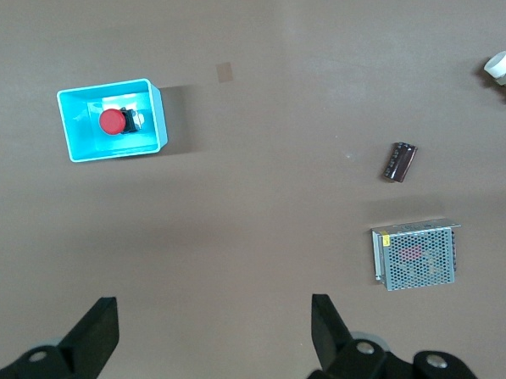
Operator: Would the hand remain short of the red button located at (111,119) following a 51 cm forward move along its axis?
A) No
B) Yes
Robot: A) No
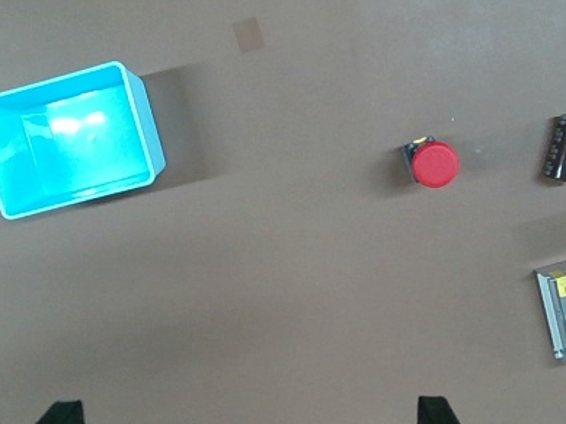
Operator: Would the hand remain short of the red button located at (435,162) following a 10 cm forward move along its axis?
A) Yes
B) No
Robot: A) Yes
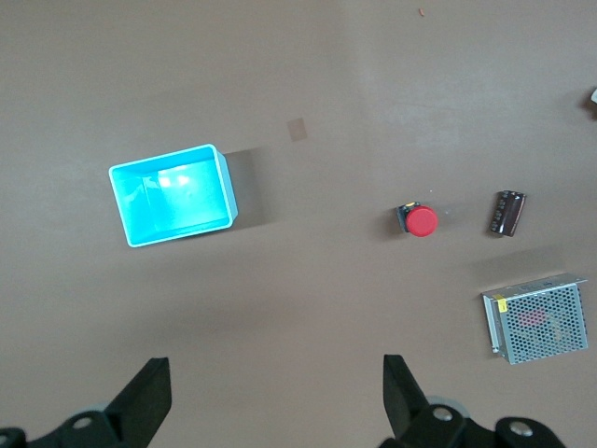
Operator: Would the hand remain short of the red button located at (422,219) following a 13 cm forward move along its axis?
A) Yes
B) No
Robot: A) Yes
